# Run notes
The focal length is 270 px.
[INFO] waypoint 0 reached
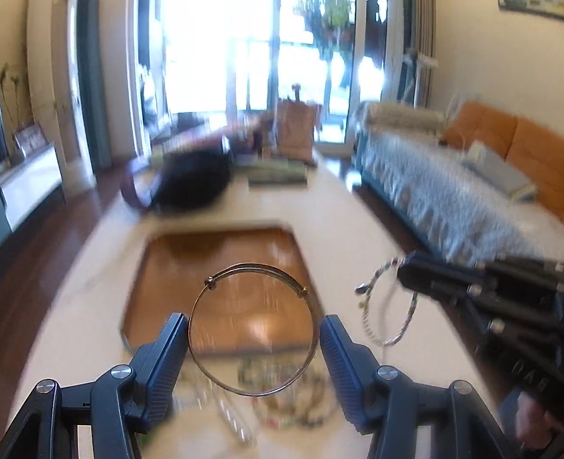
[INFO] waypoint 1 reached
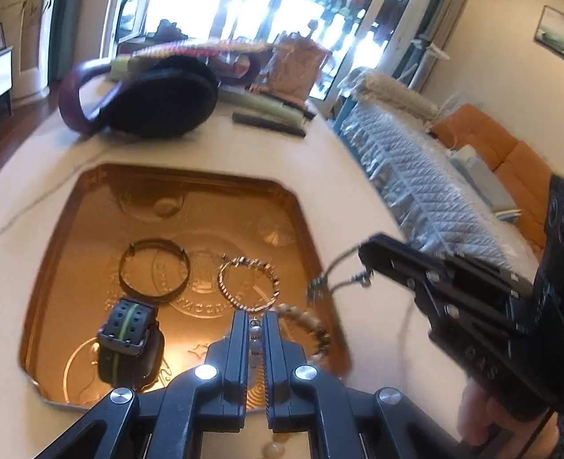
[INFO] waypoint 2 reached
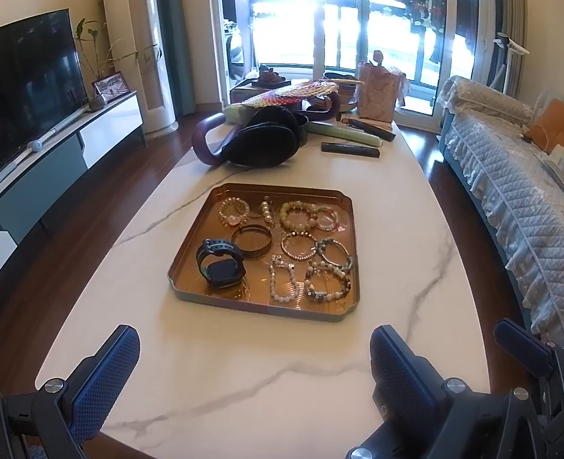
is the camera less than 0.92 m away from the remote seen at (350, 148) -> yes
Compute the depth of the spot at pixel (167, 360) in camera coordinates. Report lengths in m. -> 0.27
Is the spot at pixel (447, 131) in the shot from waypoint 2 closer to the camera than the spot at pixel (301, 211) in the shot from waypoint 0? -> no
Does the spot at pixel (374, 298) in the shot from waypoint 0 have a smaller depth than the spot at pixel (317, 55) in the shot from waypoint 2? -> yes
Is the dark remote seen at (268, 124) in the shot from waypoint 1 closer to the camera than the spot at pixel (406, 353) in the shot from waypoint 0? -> no
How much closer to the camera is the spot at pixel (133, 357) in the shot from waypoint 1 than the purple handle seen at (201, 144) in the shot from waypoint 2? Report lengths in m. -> 0.41
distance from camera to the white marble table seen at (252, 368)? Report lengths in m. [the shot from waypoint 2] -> 0.27
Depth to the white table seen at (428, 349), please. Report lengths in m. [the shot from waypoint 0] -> 0.30
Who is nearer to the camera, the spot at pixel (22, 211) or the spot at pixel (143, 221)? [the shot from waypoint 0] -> spot at pixel (143, 221)
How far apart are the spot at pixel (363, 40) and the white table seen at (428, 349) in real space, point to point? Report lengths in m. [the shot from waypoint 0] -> 2.42
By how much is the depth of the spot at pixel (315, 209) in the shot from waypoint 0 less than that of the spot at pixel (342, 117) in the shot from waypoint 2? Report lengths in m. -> 0.27
